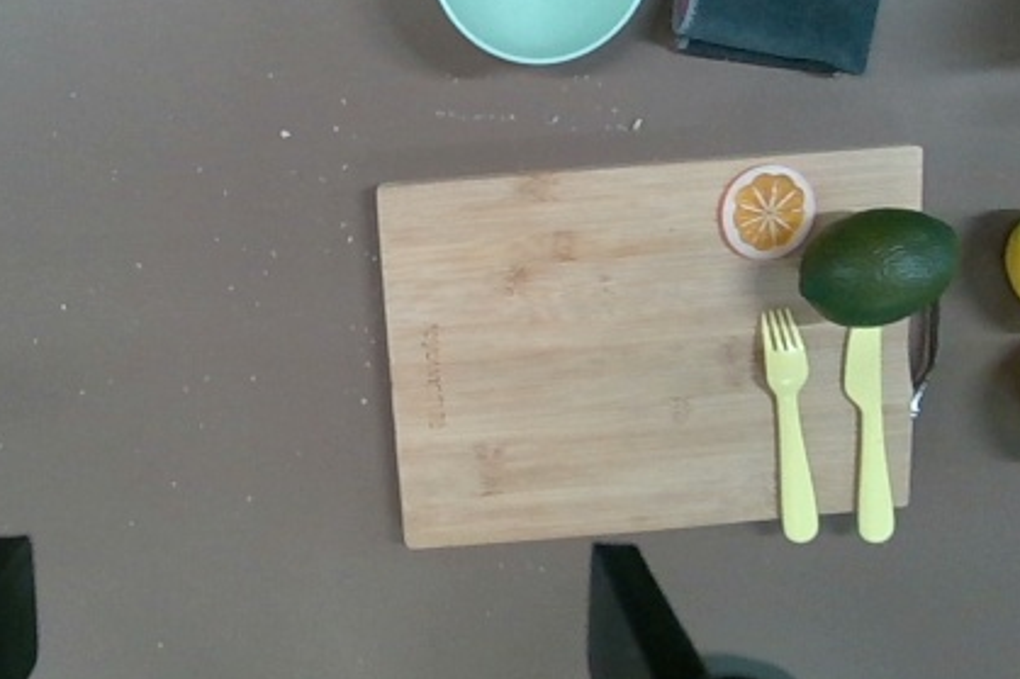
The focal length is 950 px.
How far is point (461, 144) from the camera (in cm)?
56.8
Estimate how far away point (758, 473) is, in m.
0.598
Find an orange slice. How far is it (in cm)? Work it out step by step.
Position in the image: (770, 205)
Edge pixels: (721, 212), (814, 212)
Apparent size = 814 − 721 = 93 px
Real size ≈ 5.5 cm
Distance from the camera = focal length × real size ÷ apparent size = 950 × 5.5 ÷ 93 = 56.2 cm
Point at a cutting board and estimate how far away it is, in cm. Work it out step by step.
Position in the image: (575, 341)
Edge pixels: (647, 166), (676, 528)
Apparent size = √((676 − 647)² + (528 − 166)²) = 363 px
Real size ≈ 23.7 cm
Distance from the camera = focal length × real size ÷ apparent size = 950 × 23.7 ÷ 363 = 62.0 cm
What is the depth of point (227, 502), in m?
0.613
